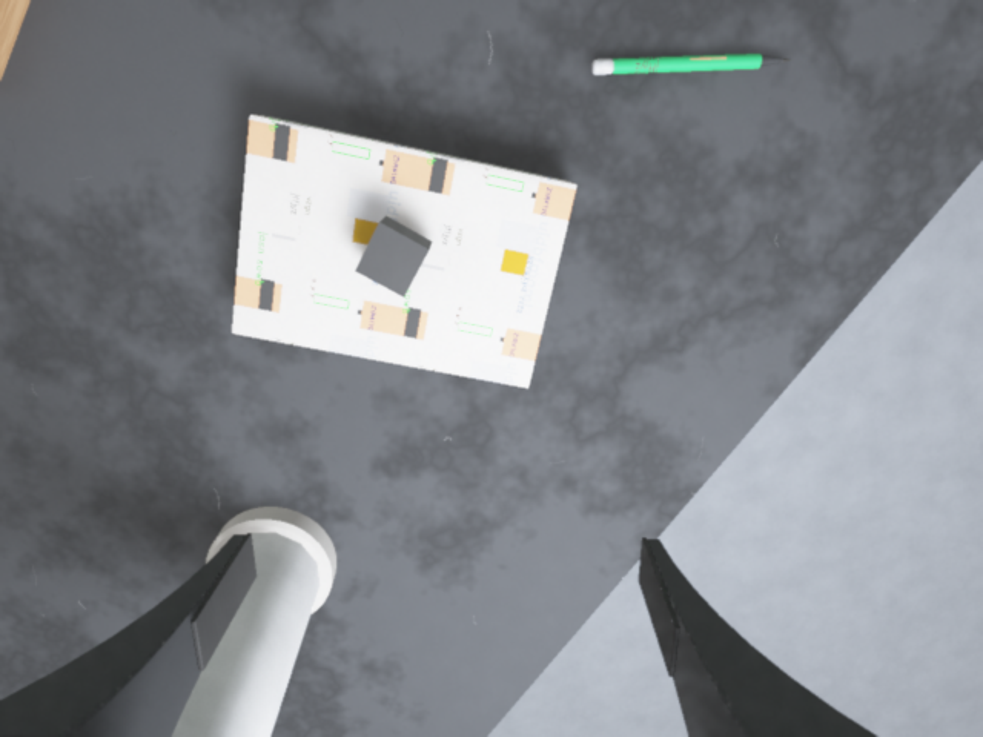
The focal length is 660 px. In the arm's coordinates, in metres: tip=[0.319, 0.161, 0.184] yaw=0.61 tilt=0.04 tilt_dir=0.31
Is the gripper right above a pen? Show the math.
Pen: at (684, 63)
Where the gripper would land: (464, 284)
Error right in the image ≈ 0.127 m
Error up in the image ≈ 0.124 m
Image right, in the arm's axes = (cos(yaw), sin(yaw)) = (cos(0.61), sin(0.61)) = (0.820, 0.573)
Image up, in the arm's axes = (-sin(yaw), cos(yaw)) = (-0.573, 0.820)
Move = error right * image right + error up * image up = 0.127 * (0.820, 0.573) + 0.124 * (-0.573, 0.820) = (0.033, 0.174) m
New position = tip + move = (0.319, 0.161) + (0.033, 0.174) = (0.352, 0.335) m
Length of the move = sqrt(0.033^2 + 0.174^2) = 0.177 m
Lined up (within 0.02 m)? 0.177 >= 0.02, so no
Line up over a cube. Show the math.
Cube: at (393, 255)
Where the gripper would land: (464, 284)
Error right in the image ≈ -0.038 m
Error up in the image ≈ 0.023 m
Image right, in the arm's axes = (cos(yaw), sin(yaw)) = (cos(0.61), sin(0.61)) = (0.820, 0.573)
Image up, in the arm's axes = (-sin(yaw), cos(yaw)) = (-0.573, 0.820)
Move = error right * image right + error up * image up = -0.038 * (0.820, 0.573) + 0.023 * (-0.573, 0.820) = (-0.044, -0.003) m
New position = tip + move = (0.319, 0.161) + (-0.044, -0.003) = (0.275, 0.158) m
Length of the move = sqrt((-0.044)^2 + (-0.003)^2) = 0.044 m
Lined up before the move (within 0.02 m)? 0.044 >= 0.02, so no
